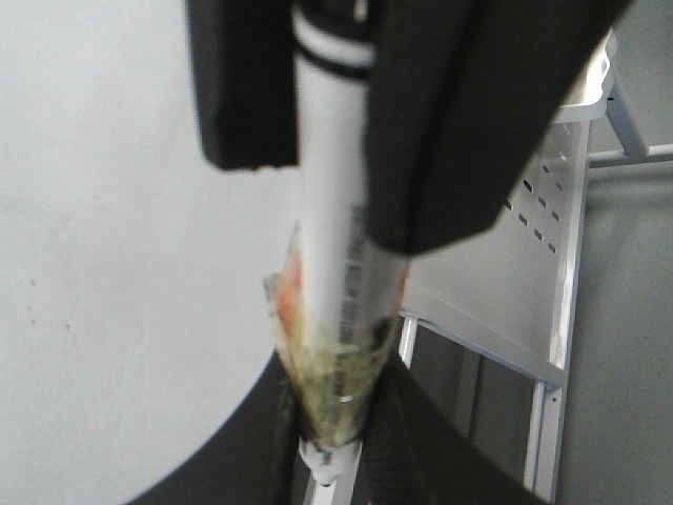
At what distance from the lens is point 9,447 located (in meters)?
0.180

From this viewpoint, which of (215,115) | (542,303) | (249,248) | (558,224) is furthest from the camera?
(558,224)

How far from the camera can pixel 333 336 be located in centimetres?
7.5

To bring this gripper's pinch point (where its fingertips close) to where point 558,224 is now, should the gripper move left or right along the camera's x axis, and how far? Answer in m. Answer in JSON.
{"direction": "right", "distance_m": 0.268}

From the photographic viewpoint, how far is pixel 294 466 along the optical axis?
8.2 cm

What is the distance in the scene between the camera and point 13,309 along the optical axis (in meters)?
0.182

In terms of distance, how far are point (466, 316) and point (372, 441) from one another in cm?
33.2

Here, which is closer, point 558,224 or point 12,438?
point 12,438

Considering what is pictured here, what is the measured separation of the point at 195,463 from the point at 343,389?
0.085ft

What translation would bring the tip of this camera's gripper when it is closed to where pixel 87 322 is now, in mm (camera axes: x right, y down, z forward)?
(-95, 2, 85)

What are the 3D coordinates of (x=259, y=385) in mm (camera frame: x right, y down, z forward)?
(-14, 27, 91)

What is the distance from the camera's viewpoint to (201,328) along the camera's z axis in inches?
9.36

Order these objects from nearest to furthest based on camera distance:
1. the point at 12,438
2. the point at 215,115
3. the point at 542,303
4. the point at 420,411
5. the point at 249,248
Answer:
the point at 215,115 < the point at 420,411 < the point at 12,438 < the point at 249,248 < the point at 542,303

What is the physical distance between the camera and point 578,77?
0.160 feet

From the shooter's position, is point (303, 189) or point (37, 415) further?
point (37, 415)

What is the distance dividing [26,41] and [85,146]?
0.134 ft

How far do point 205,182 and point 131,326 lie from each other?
71 mm

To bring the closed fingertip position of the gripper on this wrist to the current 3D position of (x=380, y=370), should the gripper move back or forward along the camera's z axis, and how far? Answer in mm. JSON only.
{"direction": "back", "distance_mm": 28}

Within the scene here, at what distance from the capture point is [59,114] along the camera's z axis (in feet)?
0.641

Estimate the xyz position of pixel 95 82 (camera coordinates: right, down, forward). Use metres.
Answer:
(-0.095, -0.058, 0.205)

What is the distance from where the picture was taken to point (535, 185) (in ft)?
1.837

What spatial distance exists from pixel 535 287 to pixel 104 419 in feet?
1.524

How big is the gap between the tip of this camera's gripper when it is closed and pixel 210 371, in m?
0.141

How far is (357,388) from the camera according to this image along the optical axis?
0.280ft

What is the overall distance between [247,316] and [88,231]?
0.284 feet

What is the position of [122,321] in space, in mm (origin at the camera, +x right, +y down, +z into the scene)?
(-87, 36, 211)

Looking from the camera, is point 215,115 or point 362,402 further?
point 362,402
